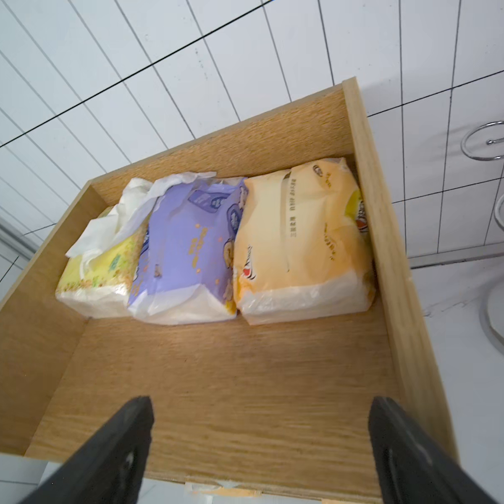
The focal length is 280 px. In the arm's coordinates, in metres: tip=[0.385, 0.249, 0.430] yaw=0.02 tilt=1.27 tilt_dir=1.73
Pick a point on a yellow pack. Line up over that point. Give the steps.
Yellow pack: at (303, 254)
Spot straight below the gripper: (328, 468)
Offset right in the picture ≈ 0.009 m (as if seen from straight overhead; perspective puts the point's pixel left of the landing spot)
Offset up in the picture ≈ 0.108 m
Picture right, in the arm's axes = (cos(yaw), sin(yaw)) = (cos(0.02), sin(0.02)) = (1.000, 0.020)
Picture up, in the arm's axes = (-sin(yaw), cos(yaw)) = (-0.020, 1.000)
Move = offset right * picture right + offset up * picture up = 0.009 * (1.000, 0.020) + 0.108 * (-0.020, 1.000) = (0.007, 0.108) m
New position = tip + move = (0.385, 0.249) + (0.007, 0.108) = (0.392, 0.357) m
Distance to move = sqrt(0.007^2 + 0.108^2) = 0.108 m
Already lined up (within 0.02 m)? 0.108 >= 0.02, so no
